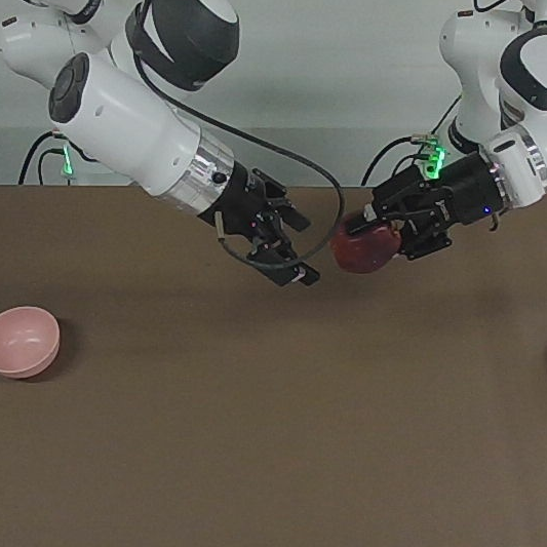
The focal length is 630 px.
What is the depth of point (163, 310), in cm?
106.8
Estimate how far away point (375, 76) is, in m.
1.777
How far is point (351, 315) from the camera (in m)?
1.065
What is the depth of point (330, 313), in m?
1.067
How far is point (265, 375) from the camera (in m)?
0.993
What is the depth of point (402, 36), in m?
1.684
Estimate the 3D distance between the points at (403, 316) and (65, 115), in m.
0.671
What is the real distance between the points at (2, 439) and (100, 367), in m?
0.173
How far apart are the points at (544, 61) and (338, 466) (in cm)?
58.2
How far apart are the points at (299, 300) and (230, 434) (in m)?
0.272
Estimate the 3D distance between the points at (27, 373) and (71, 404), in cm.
8.4
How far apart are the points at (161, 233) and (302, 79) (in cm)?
83.8
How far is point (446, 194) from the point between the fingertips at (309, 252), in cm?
17.8
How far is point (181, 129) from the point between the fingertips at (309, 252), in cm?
24.0
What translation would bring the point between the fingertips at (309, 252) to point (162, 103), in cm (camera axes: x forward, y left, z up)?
-17.8, 15.1, 13.1
